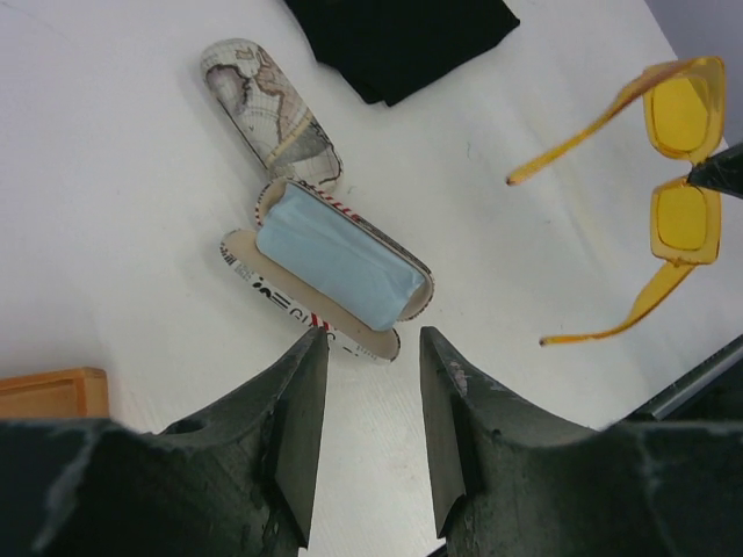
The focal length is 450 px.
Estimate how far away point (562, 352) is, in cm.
43.5
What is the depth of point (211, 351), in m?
0.347
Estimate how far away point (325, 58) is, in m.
0.423
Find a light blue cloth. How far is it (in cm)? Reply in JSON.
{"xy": [305, 237], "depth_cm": 36.3}
